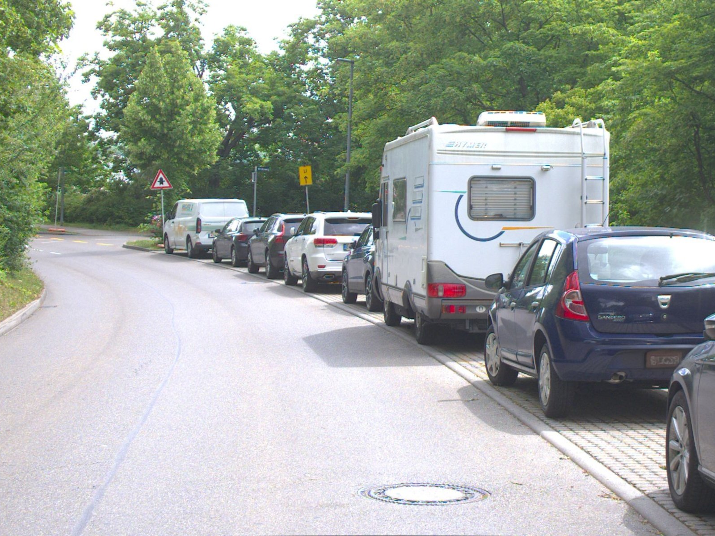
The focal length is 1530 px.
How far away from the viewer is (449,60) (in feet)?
153

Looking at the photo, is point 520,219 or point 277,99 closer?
point 520,219

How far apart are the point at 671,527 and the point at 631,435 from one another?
11.5ft

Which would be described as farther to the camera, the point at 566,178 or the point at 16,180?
the point at 16,180

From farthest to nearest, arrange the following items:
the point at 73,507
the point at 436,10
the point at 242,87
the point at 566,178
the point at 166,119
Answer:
the point at 242,87, the point at 166,119, the point at 436,10, the point at 566,178, the point at 73,507

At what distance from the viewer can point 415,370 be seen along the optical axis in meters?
17.1

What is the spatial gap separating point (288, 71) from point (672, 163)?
52.2 m

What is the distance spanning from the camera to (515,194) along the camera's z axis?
18215mm

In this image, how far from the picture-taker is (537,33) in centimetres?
4388

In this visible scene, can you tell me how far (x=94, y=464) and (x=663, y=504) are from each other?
151 inches

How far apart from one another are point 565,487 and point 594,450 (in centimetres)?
152

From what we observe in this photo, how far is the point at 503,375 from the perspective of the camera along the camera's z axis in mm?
14895

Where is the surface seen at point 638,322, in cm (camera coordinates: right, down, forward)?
(216, 42, 1171)

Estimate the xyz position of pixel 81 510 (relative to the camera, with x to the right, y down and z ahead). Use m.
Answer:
(-1.52, 1.33, 8.48)

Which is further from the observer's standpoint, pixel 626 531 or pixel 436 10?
pixel 436 10

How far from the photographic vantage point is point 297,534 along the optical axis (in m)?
7.84

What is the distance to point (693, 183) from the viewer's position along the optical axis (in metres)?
25.5

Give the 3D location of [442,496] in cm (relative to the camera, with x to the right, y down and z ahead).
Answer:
(50, 134, 902)

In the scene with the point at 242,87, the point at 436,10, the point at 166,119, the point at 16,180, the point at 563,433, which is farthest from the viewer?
the point at 242,87

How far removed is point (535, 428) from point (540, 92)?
34.5 metres

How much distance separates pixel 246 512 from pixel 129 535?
2.34ft

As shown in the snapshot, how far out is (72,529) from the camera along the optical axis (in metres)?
7.92

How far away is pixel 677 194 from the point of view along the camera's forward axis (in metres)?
25.9
